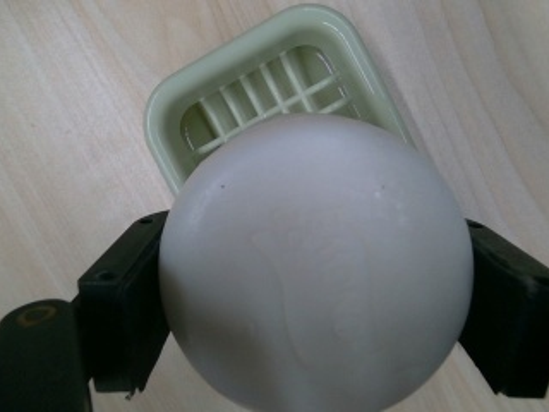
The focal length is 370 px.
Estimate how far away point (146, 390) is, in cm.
18.6
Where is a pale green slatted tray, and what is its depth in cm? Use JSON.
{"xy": [294, 67], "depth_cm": 14.5}
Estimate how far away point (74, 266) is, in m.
0.178
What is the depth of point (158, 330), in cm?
8.1
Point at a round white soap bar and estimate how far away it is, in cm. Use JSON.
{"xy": [316, 256], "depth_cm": 6.7}
